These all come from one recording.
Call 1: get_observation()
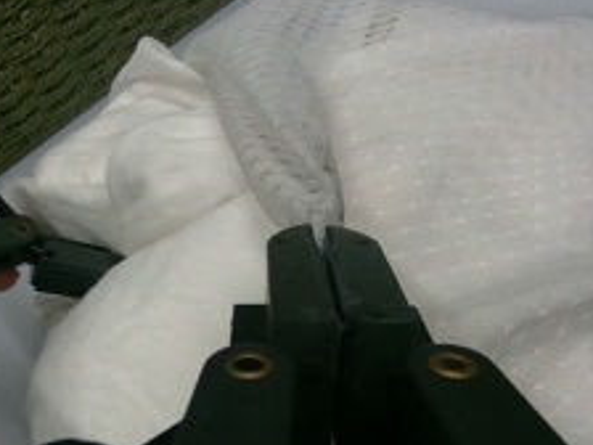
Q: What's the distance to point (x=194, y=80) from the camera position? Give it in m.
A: 0.202
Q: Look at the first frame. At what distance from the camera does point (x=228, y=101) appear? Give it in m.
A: 0.189
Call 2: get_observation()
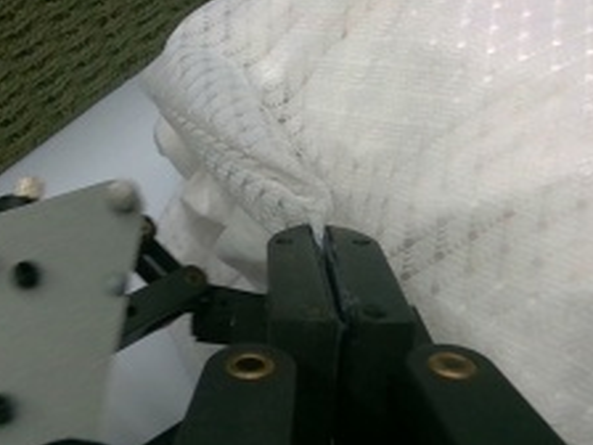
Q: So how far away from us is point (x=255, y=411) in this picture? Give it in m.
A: 0.063
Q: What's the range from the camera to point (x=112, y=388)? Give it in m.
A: 0.251
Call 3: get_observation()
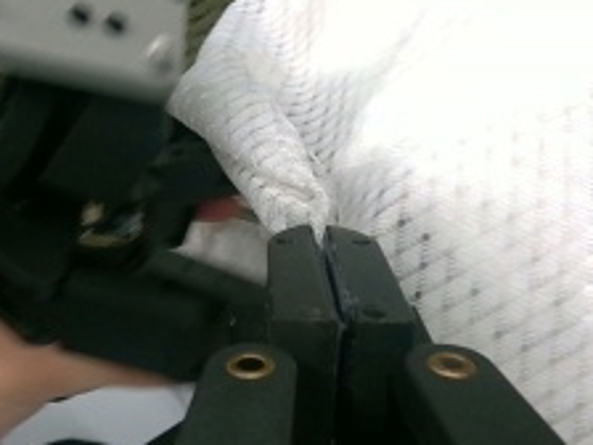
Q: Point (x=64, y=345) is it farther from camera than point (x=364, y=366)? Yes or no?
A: Yes.
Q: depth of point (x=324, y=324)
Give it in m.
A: 0.079
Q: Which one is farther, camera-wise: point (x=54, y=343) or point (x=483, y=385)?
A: point (x=54, y=343)
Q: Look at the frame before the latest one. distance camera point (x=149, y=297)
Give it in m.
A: 0.163
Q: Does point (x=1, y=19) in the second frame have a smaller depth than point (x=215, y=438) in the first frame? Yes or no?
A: No.
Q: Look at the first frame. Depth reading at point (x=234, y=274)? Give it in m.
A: 0.163
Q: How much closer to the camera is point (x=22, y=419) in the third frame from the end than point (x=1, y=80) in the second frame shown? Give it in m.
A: 0.055
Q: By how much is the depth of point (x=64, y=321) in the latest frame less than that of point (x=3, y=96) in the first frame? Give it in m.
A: 0.148
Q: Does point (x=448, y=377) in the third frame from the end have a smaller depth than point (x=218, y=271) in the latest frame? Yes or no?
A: Yes.
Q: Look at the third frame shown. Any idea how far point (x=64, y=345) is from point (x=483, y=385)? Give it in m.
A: 0.108
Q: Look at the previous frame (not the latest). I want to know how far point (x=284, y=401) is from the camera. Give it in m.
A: 0.065
